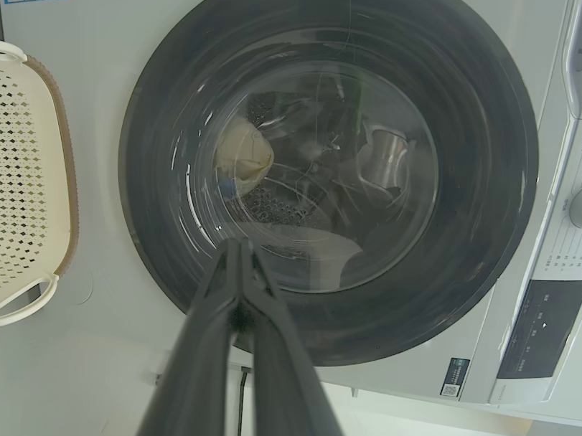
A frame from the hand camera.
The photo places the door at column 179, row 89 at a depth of 40.1 cm.
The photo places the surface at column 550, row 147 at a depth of 41.3 cm.
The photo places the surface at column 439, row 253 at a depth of 45.3 cm.
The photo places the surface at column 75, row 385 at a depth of 73.3 cm.
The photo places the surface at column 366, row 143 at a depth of 45.9 cm.
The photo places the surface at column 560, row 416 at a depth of 52.5 cm.
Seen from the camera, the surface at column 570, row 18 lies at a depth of 37.4 cm.
